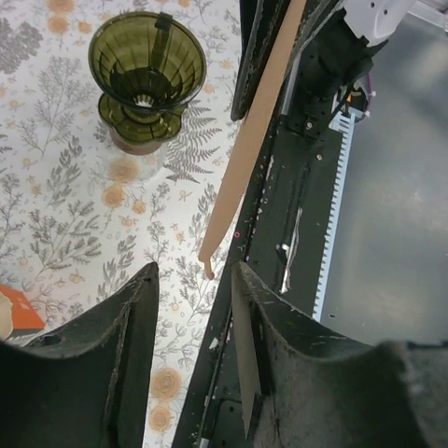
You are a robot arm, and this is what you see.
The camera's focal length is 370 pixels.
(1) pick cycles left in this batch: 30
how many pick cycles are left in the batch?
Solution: 30 cycles
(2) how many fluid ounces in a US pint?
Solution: 16 fl oz
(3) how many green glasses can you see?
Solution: one
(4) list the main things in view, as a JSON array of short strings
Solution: ["green glass", "floral-patterned surface", "long tan strip", "orange object", "black gripper fingers"]
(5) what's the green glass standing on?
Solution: a floral-patterned surface
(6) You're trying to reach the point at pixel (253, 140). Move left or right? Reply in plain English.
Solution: For the point at pixel (253, 140), it's right.
